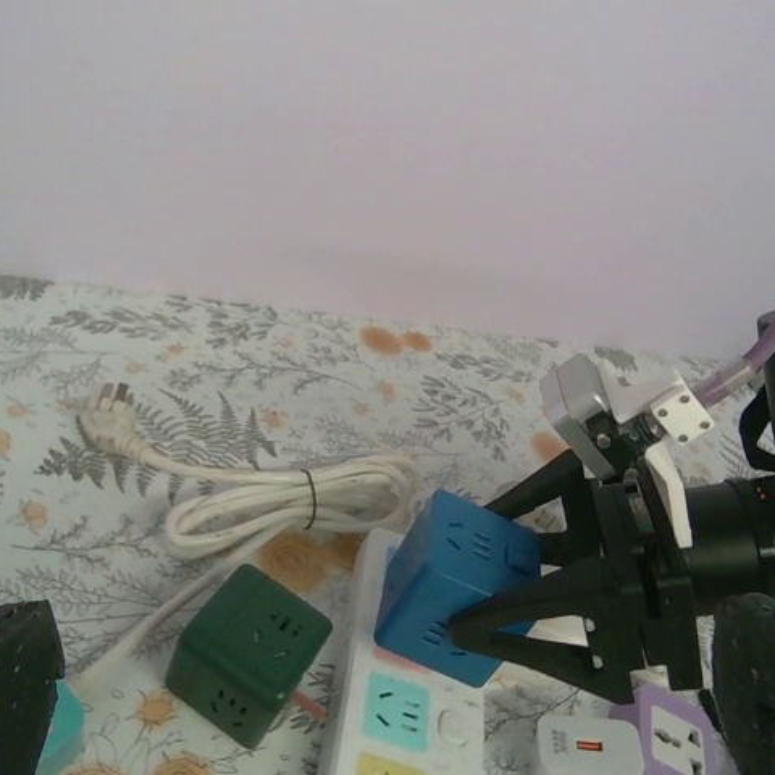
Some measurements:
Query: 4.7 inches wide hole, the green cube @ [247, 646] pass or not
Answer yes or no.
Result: yes
